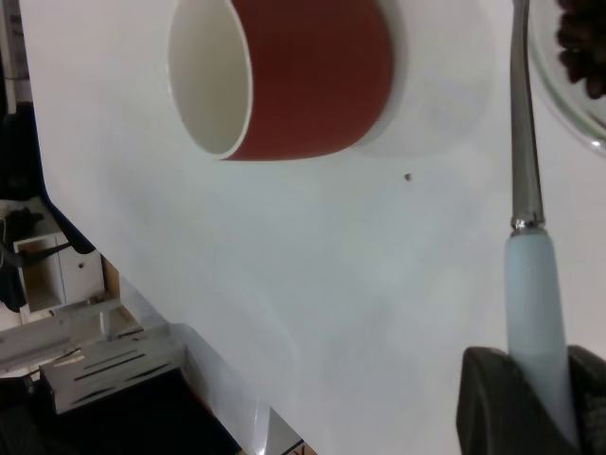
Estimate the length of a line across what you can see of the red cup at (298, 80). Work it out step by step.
True span ≈ 11.1 cm
Endpoints: (170, 80), (391, 80)
Span in pixels = 391 - 170 = 221 px
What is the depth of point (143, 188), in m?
0.58
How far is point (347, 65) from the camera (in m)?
0.27
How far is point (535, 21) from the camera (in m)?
0.15
